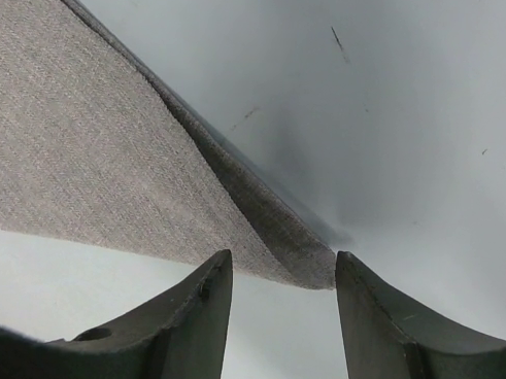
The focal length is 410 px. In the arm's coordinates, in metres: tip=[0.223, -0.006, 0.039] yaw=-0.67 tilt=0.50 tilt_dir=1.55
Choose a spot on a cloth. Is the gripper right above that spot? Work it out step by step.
Cloth: pixel (77, 148)
Spot straight below the gripper: (304, 212)
Offset right in the image ≈ -0.114 m
Offset up in the image ≈ 0.020 m
Image right, in the arm's axes = (cos(yaw), sin(yaw)) = (cos(-0.67), sin(-0.67)) = (0.784, -0.621)
Image up, in the arm's axes = (-sin(yaw), cos(yaw)) = (0.621, 0.784)
Move = offset right × image right + offset up × image up = -0.114 × (0.784, -0.621) + 0.020 × (0.621, 0.784) = (-0.077, 0.086) m
New position = tip + move = (0.223, -0.006) + (-0.077, 0.086) = (0.146, 0.080) m
Distance to move = √((-0.077)² + 0.086²) = 0.115 m
Lined up (within 0.02 m)? 0.115 ≥ 0.02, so no
